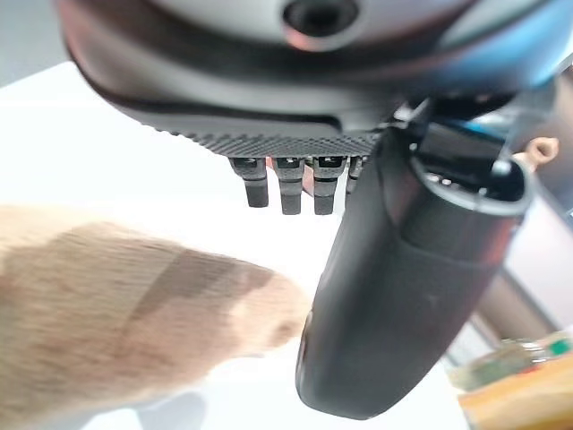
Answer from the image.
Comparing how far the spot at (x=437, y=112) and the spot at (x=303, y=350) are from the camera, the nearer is the spot at (x=437, y=112).
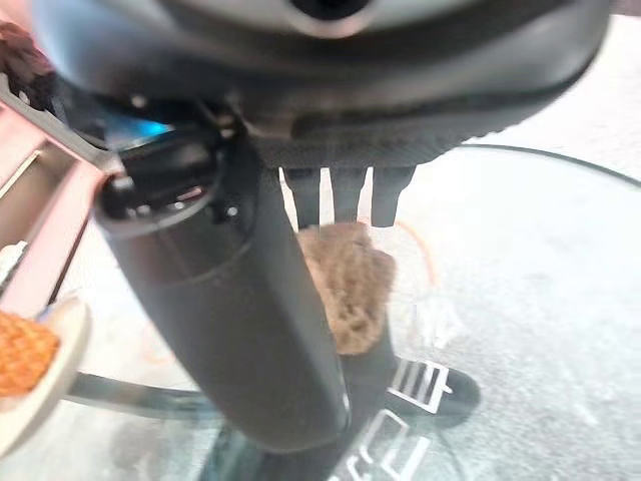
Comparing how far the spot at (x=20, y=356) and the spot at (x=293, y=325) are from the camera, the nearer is the spot at (x=293, y=325).
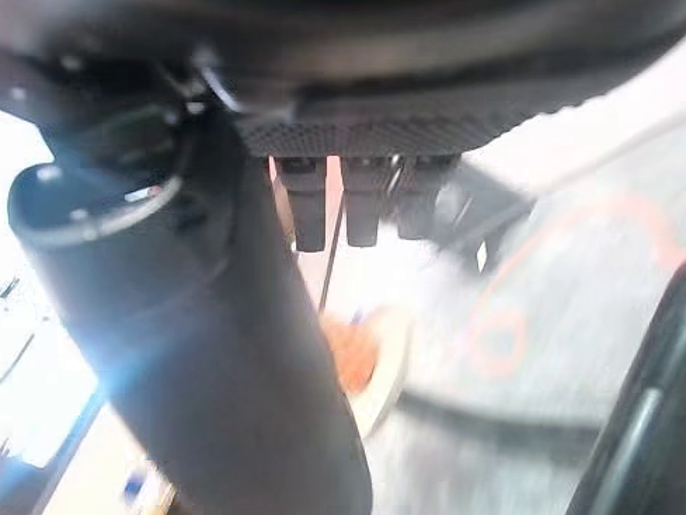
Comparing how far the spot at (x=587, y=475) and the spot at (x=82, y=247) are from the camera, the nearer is the spot at (x=82, y=247).
